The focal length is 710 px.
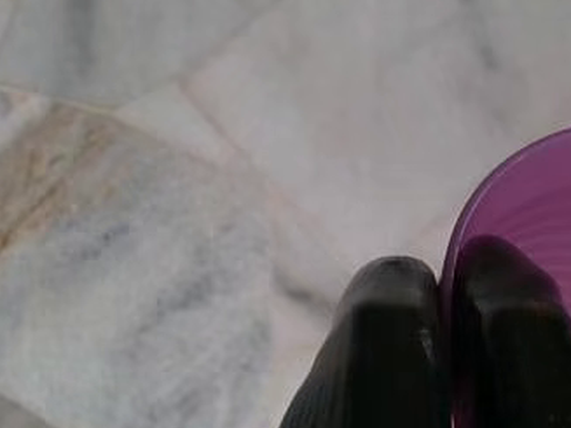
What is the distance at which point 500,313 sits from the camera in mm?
70

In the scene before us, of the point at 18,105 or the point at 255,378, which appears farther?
the point at 18,105

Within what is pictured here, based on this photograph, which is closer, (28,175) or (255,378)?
(255,378)

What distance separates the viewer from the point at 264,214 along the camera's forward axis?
2.587 ft

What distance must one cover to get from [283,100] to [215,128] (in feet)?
0.278

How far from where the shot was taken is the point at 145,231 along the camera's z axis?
2.699 ft

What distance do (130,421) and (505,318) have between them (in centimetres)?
75.4

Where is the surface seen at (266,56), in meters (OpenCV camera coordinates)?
(-0.020, -0.184, 0.843)

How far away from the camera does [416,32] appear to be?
2.638 ft

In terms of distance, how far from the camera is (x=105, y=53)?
0.897m

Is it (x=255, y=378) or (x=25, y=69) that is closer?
(x=255, y=378)

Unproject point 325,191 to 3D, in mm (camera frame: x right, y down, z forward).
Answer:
(46, -25, 777)

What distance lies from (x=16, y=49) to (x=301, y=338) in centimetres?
51.4

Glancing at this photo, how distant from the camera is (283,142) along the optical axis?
2.650ft

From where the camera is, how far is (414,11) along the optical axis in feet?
2.660

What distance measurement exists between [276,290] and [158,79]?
0.300 m

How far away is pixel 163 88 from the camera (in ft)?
2.840

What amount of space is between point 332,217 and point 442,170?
0.130 m

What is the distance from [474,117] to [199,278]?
13.69 inches

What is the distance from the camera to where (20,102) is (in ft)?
2.990

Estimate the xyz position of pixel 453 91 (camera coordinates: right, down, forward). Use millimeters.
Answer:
(188, -137, 774)
